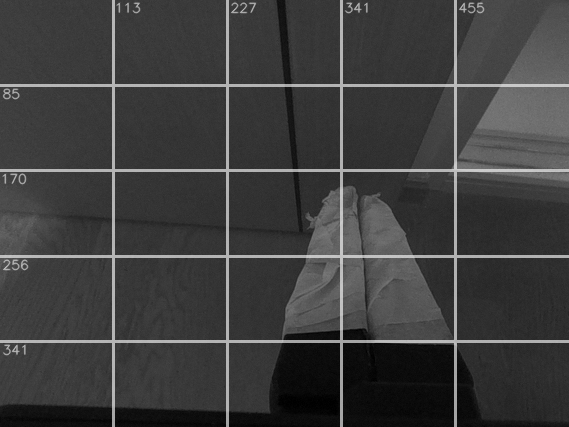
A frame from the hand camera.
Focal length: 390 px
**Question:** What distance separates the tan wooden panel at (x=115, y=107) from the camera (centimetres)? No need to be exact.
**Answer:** 47

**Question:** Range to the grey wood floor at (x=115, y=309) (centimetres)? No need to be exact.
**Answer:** 73

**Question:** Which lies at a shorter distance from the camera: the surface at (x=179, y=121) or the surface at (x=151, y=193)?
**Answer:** surface at (x=179, y=121)

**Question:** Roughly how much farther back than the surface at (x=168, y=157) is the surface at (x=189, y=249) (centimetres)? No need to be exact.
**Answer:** 21

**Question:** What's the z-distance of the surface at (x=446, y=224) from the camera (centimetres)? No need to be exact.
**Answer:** 75

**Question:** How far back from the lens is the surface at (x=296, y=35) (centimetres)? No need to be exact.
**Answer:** 35

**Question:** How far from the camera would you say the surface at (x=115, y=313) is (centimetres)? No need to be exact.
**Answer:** 73

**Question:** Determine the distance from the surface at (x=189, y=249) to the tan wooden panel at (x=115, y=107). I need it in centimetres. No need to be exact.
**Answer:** 36

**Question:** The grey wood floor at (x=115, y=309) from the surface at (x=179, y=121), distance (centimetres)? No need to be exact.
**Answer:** 42

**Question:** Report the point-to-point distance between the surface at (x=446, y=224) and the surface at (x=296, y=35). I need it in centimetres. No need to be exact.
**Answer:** 55

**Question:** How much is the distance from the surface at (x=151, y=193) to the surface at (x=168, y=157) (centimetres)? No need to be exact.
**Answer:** 13

